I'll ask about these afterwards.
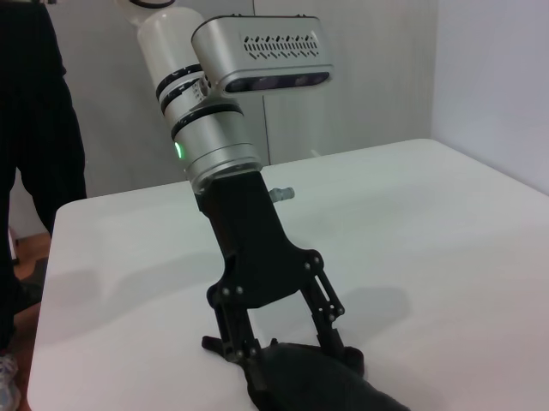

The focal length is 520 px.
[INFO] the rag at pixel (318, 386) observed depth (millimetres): 350
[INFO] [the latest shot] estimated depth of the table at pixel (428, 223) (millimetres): 606
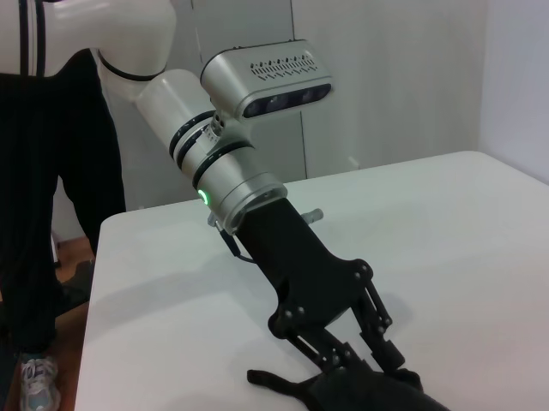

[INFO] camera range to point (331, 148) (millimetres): 1854
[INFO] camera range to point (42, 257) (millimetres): 1418
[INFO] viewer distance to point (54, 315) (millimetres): 1581
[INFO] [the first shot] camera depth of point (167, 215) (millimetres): 666
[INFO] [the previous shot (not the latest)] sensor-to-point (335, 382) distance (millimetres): 345
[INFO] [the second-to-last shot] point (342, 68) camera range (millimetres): 1394
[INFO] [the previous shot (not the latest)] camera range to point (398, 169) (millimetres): 748
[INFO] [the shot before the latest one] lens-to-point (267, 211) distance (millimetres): 352
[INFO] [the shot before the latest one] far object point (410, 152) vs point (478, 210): point (410, 152)
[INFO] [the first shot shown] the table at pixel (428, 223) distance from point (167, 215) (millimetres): 323
